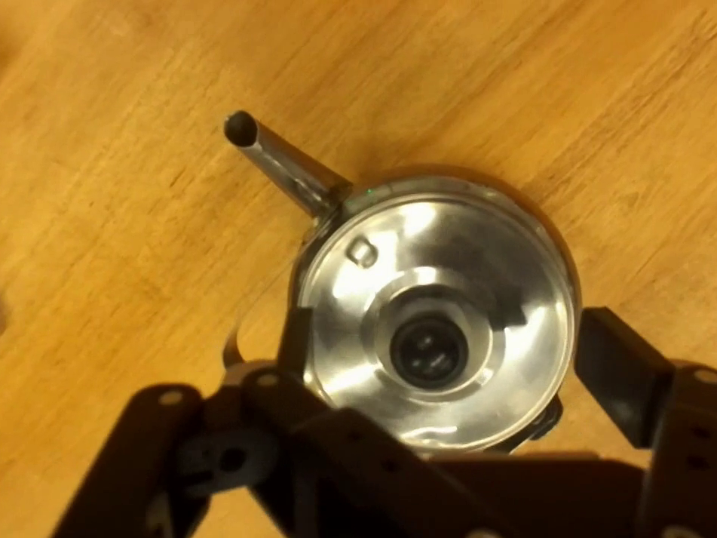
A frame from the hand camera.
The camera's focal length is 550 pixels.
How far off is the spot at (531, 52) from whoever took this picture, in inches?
9in
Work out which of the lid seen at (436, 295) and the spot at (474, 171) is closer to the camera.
The lid seen at (436, 295)
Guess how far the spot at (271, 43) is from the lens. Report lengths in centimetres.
25cm
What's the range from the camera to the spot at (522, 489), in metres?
0.09m
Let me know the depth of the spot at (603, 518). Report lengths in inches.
3in
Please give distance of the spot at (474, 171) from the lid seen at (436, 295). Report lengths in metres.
0.09m
